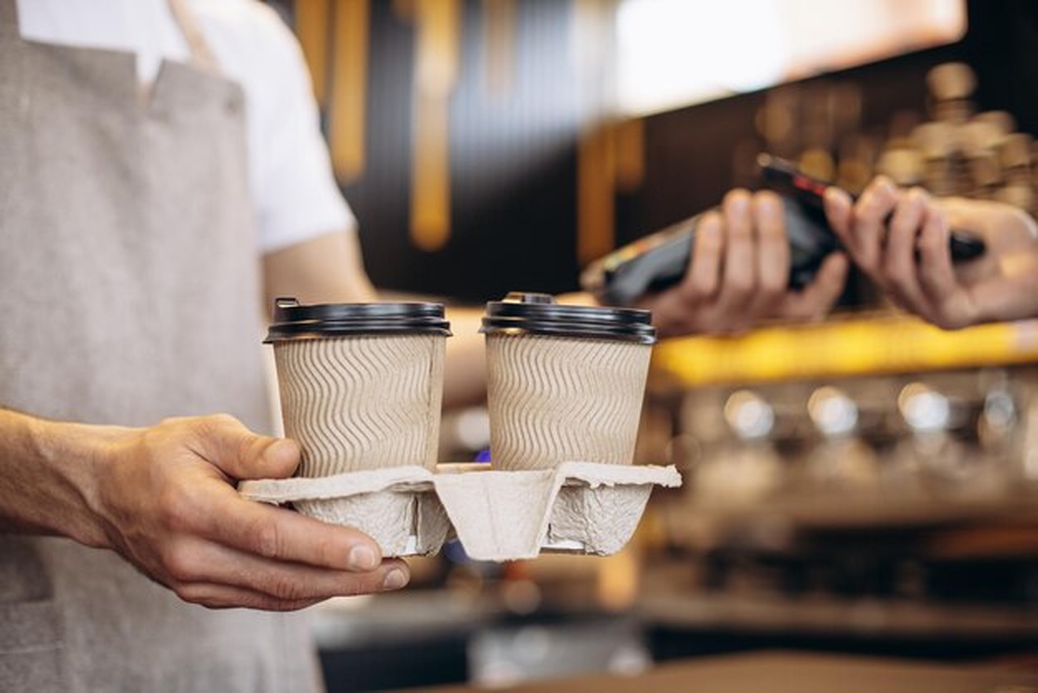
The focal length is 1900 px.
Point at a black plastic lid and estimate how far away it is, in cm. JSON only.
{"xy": [354, 320], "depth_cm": 96.1}
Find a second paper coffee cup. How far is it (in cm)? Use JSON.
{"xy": [360, 383], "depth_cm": 97.1}
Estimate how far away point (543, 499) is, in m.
0.976
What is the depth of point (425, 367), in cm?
99.6
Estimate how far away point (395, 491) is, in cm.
97.5
